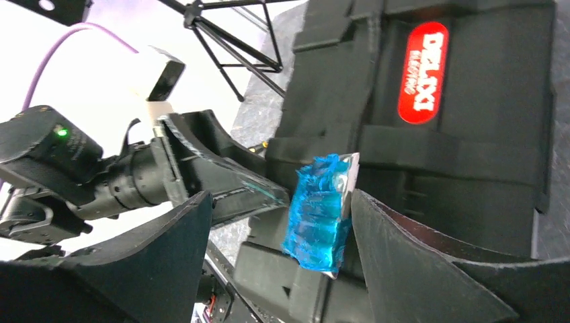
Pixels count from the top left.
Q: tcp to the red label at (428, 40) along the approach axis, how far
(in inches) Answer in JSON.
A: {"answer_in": 4.6}
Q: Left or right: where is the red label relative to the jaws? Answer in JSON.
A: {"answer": "right"}
